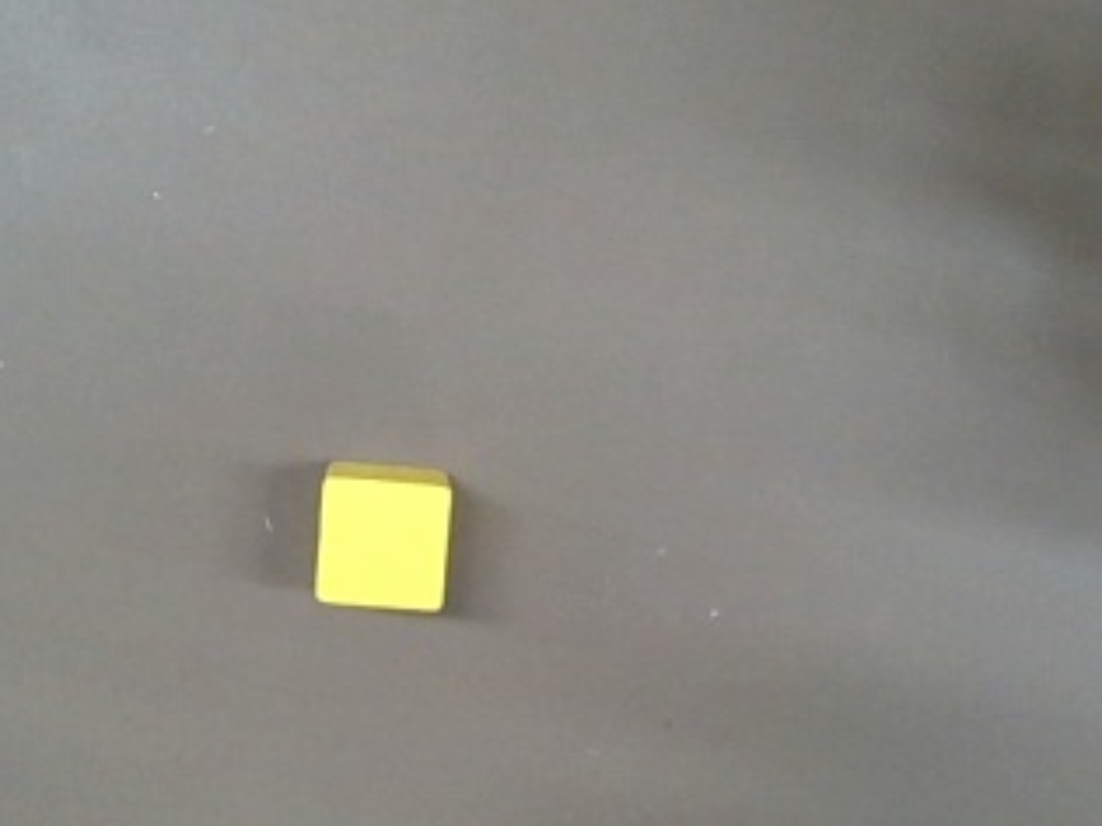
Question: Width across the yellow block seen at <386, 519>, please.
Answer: about 4.8 cm

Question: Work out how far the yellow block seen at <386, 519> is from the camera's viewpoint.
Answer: about 51.9 cm

